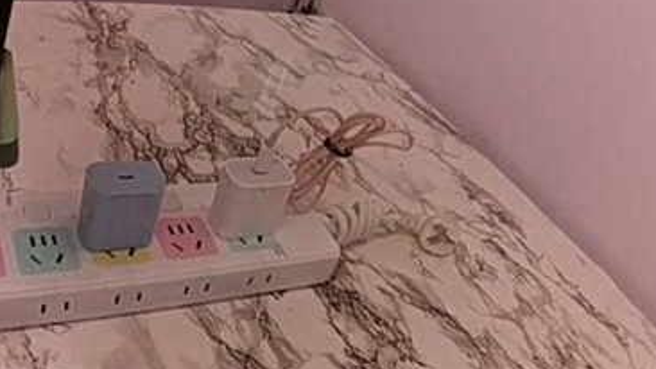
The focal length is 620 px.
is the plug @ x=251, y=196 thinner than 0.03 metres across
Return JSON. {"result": false}
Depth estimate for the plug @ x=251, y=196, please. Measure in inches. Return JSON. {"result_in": 14}
